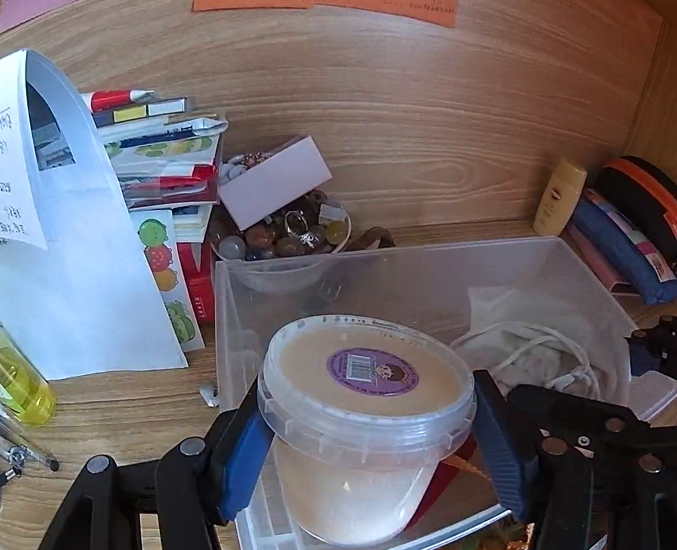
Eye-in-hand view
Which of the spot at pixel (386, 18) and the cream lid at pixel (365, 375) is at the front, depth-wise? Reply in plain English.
In this photo, of the spot at pixel (386, 18) and the cream lid at pixel (365, 375), the one closer to the camera is the cream lid at pixel (365, 375).
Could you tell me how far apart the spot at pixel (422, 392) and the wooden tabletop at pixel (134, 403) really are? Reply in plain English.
The distance separating the spot at pixel (422, 392) and the wooden tabletop at pixel (134, 403) is roughly 20cm.
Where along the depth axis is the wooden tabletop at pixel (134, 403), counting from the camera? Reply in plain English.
The photo places the wooden tabletop at pixel (134, 403) at a depth of 20cm.
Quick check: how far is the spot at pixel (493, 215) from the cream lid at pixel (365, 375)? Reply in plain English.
The actual distance between the spot at pixel (493, 215) and the cream lid at pixel (365, 375) is close to 35cm.
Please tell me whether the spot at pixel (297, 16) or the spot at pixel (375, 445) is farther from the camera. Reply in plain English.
In terms of distance to the camera, between the spot at pixel (297, 16) and the spot at pixel (375, 445) the larger belongs to the spot at pixel (297, 16).
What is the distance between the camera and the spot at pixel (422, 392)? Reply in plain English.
The camera depth at the spot at pixel (422, 392) is 9cm.
